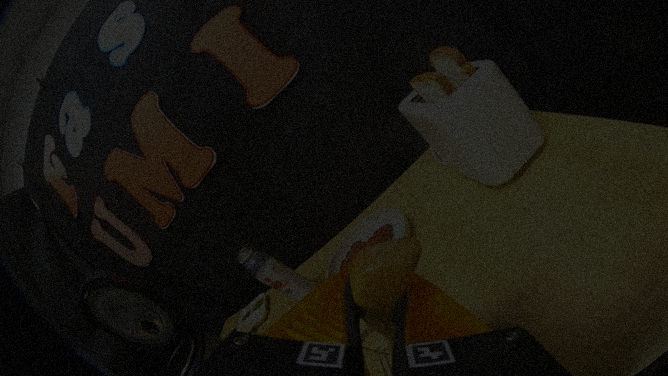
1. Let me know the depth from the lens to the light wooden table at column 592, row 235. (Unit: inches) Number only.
6.3
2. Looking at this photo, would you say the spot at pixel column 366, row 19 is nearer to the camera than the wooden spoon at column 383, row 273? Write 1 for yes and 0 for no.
0
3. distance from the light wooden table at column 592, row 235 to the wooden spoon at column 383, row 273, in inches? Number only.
8.5
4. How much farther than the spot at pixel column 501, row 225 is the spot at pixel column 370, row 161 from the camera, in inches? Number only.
15.1
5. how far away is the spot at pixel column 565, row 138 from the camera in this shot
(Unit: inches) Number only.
10.0
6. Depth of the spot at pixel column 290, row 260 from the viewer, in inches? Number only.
30.0
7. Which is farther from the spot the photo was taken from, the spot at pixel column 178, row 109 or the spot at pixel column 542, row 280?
spot at pixel column 178, row 109
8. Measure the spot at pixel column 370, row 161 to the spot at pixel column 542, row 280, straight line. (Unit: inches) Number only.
20.3
